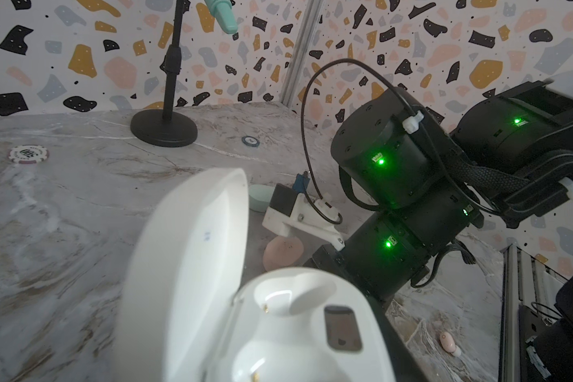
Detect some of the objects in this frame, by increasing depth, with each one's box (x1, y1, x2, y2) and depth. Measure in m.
- small pink object: [440, 331, 462, 357], 0.349 m
- poker chip: [8, 145, 49, 164], 0.365 m

